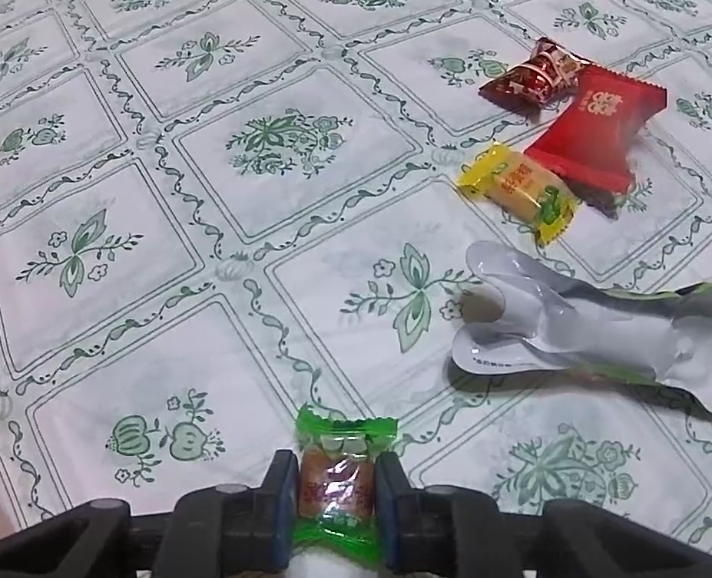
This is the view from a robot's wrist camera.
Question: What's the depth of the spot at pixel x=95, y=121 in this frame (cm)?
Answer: It's roughly 25.0 cm from the lens.

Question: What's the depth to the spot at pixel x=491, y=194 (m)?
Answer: The spot at pixel x=491, y=194 sits about 0.220 m away.

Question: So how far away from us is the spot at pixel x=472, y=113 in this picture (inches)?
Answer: Roughly 9.8 in from the viewpoint.

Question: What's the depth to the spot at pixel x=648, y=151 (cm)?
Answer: Depth: 24.1 cm.

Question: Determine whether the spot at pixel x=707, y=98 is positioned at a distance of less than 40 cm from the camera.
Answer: yes

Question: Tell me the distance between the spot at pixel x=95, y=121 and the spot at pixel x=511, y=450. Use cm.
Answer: Close to 23.4 cm.

